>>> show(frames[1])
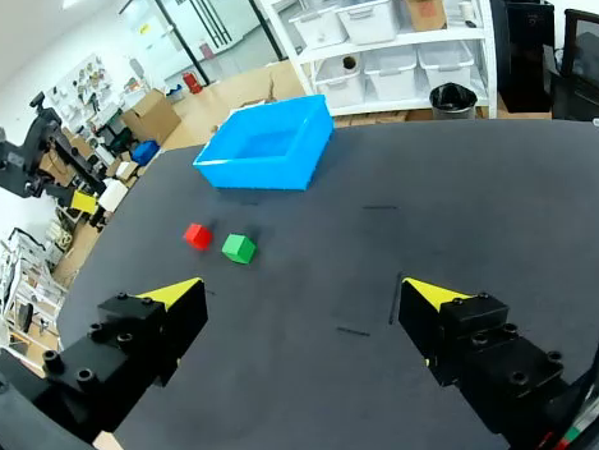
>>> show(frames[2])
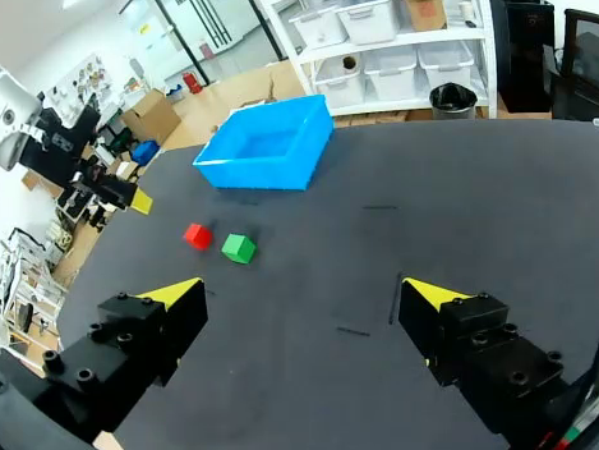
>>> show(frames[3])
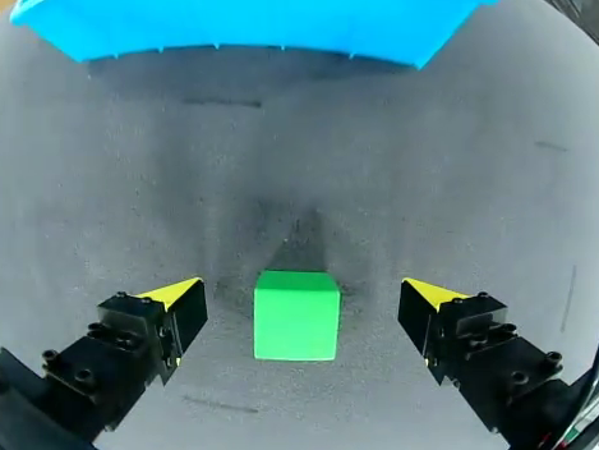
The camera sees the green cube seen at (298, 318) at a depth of 86 millimetres.
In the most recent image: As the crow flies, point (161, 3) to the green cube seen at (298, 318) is 132 millimetres.
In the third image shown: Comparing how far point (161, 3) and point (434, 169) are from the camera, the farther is point (434, 169).
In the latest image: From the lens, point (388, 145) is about 112 millimetres away.
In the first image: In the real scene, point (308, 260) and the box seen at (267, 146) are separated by 294 millimetres, point to point.
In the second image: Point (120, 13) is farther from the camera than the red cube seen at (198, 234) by 2231 millimetres.
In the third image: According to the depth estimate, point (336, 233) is 114 millimetres from the camera.
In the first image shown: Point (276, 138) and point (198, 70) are 4015 millimetres apart.
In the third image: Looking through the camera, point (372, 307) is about 115 millimetres away.
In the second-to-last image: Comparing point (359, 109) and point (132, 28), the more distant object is point (132, 28).
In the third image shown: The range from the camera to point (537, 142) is 112 millimetres.
